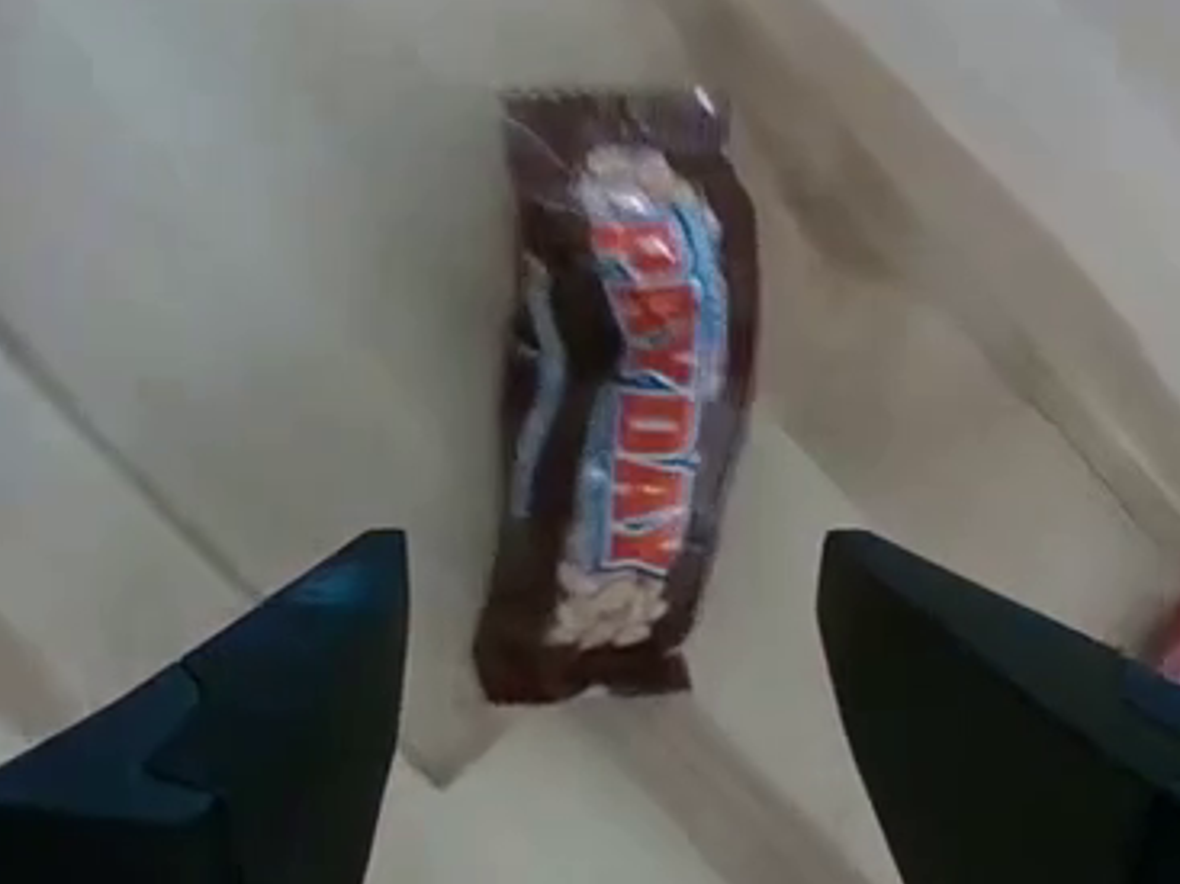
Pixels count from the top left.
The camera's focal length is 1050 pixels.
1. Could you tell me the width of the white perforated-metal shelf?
white perforated-metal shelf not found
